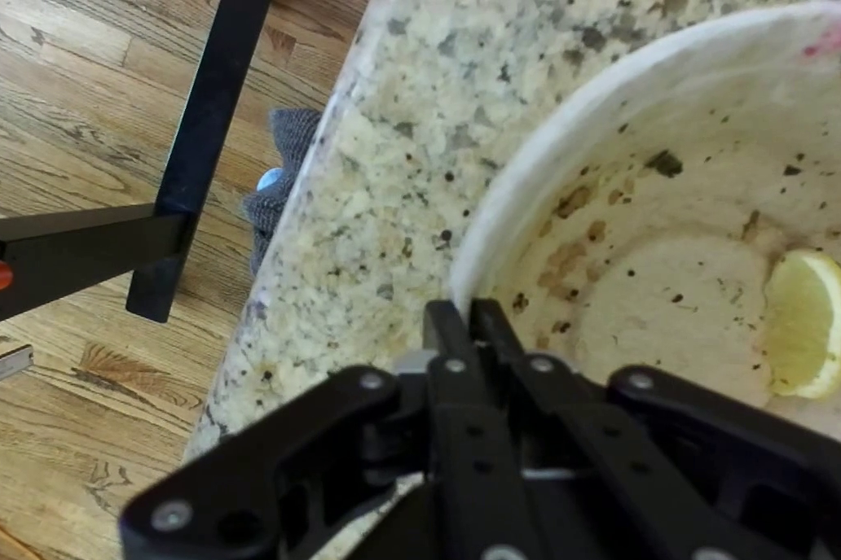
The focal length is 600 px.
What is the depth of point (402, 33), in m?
0.223
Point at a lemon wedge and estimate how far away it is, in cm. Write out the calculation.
Location: (809, 326)
Endpoints: (806, 398), (813, 249)
Size in pixels = sqrt((813 - 806)^2 + (398 - 249)^2) = 149 px
Physical size ≈ 5.4 cm
Distance = focal length * physical size / size in pixels = 600 * 5.4 / 149 = 21.7 cm
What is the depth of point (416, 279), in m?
0.236
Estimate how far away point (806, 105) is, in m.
0.181
